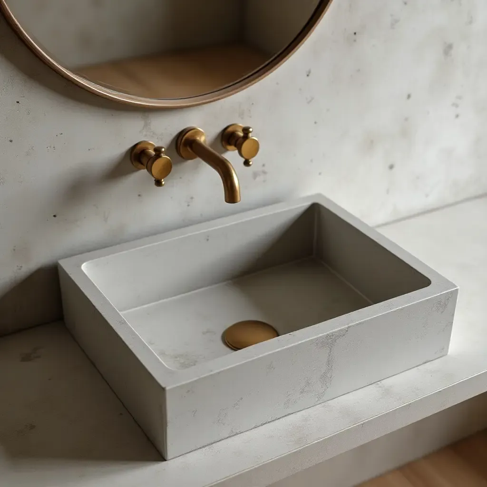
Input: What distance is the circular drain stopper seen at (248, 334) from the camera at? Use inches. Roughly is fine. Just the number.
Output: 51
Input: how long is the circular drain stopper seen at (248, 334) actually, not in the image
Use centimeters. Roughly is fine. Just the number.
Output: 6
